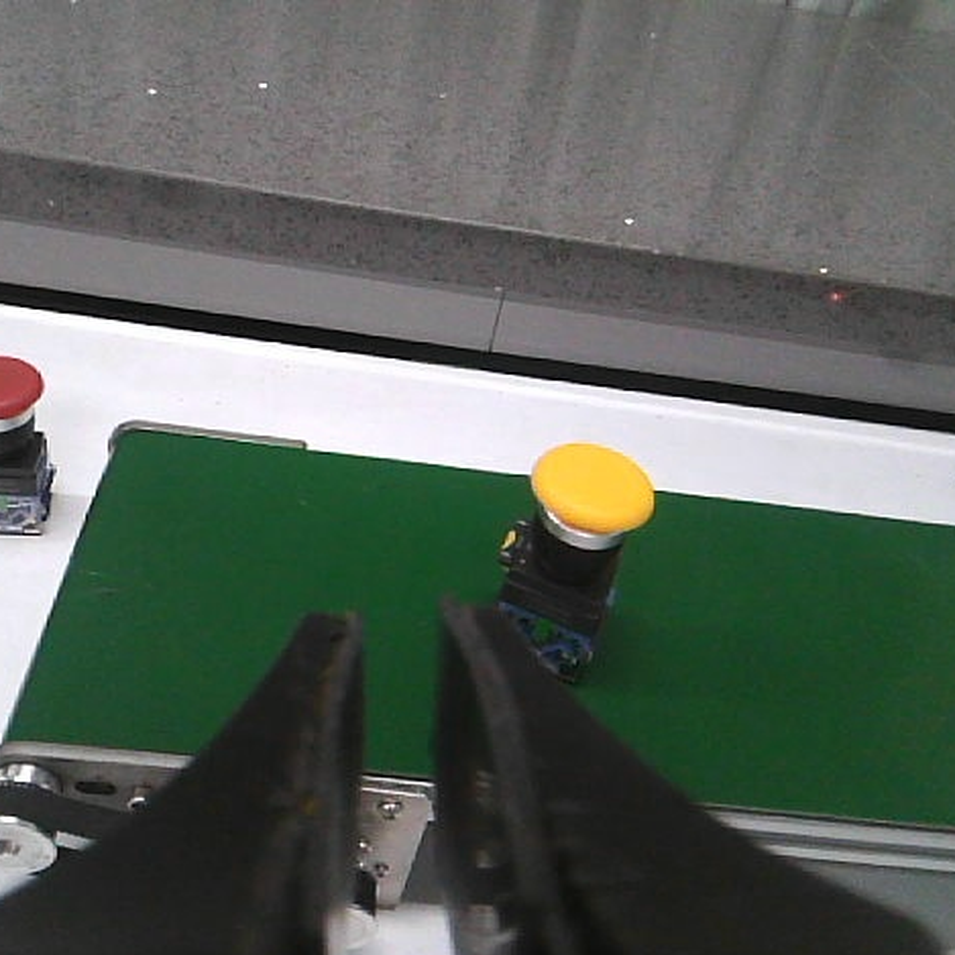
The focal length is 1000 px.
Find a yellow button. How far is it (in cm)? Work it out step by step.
Location: (591, 487)
Edges: (534, 487), (652, 487)
Size in pixels = 652 − 534 = 118 px
Physical size ≈ 3.8 cm
Distance = focal length × physical size / size in pixels = 1000 × 3.8 / 118 = 32.2 cm
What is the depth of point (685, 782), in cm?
31.8
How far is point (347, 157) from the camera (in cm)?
58.7
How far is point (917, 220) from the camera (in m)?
0.635
